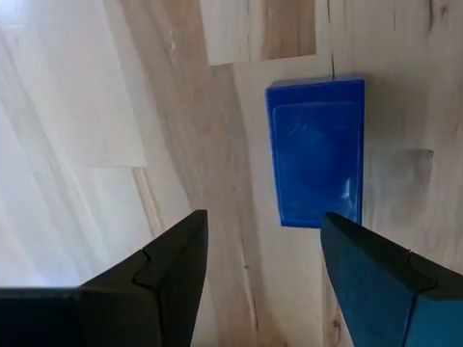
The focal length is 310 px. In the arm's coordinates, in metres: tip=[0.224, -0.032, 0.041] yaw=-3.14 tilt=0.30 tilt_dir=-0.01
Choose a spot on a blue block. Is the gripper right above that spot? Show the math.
Blue block: pixel (315, 152)
Spot straight below the gripper: (276, 202)
Error right in the image ≈ 0.014 m
Error up in the image ≈ 0.024 m
Image right, in the arm's axes = (cos(yaw), sin(yaw)) = (cos(-3.14), sin(-3.14)) = (-1.000, -0.002)
Image up, in the arm's axes = (-sin(yaw), cos(yaw)) = (0.002, -1.000)
Move = error right × image right + error up × image up = 0.014 × (-1.000, -0.002) + 0.024 × (0.002, -1.000) = (-0.014, -0.024) m
New position = tip + move = (0.224, -0.032) + (-0.014, -0.024) = (0.210, -0.056) m
Length of the move = √((-0.014)² + (-0.024)²) = 0.028 m
Lined up (within 0.02 m)? 0.028 ≥ 0.02, so no
